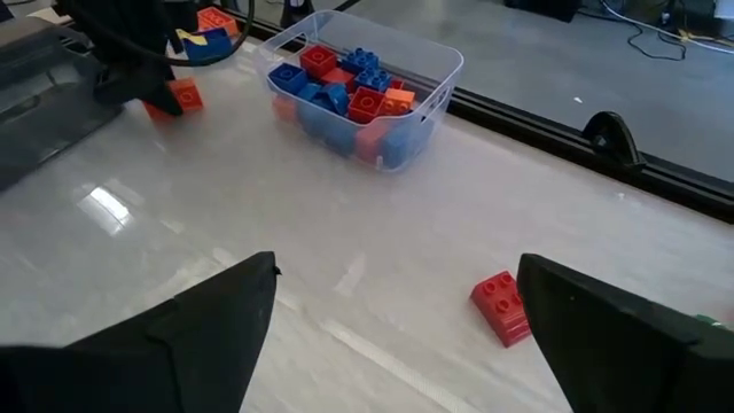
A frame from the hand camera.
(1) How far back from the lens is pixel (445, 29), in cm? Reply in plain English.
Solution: Maybe 231.1 cm.
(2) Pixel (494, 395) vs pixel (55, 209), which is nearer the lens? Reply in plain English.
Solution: The closer one is pixel (494, 395).
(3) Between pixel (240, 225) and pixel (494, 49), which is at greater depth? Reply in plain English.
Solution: pixel (494, 49)
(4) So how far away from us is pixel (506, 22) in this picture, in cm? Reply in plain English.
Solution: About 235.6 cm.
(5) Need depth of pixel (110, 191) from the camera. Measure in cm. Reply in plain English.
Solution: 37.9 cm, roughly.
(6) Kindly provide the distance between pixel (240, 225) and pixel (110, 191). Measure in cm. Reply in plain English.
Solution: Roughly 14.9 cm.
